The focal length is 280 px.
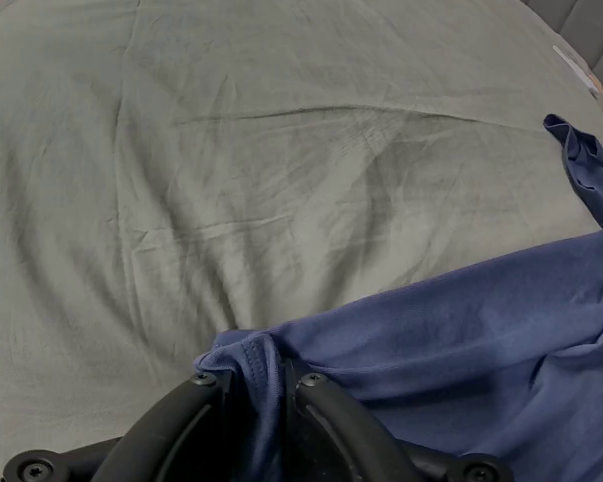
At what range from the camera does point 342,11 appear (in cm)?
18.2

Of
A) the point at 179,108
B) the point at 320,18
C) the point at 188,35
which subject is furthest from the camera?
the point at 320,18

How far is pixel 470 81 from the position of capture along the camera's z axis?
17.2cm

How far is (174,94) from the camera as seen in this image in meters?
0.12

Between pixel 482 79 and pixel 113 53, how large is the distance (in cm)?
27.5

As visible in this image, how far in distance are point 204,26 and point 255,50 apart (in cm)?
5.1

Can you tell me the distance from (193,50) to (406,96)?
12.6 centimetres

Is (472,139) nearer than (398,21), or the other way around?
(472,139)

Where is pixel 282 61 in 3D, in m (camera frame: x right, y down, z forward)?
(-0.007, -0.101, 0.139)

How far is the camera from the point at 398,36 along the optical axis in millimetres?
178

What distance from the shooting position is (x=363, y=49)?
0.16 metres

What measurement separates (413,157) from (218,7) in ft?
0.60

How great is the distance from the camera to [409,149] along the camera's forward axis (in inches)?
5.11

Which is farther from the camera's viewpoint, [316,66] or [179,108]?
[316,66]

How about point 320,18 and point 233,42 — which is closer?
point 233,42

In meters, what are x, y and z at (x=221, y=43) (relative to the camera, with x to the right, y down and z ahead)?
(-0.045, -0.121, 0.140)

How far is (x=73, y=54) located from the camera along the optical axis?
12.5cm

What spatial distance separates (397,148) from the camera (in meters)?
0.13

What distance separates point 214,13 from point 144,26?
0.173 feet

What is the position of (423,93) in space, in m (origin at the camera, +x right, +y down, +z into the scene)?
(0.078, -0.089, 0.150)

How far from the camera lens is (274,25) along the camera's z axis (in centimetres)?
15.6

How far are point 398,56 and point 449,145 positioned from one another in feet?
0.27

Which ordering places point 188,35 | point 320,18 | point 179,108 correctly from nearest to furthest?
point 179,108 < point 188,35 < point 320,18
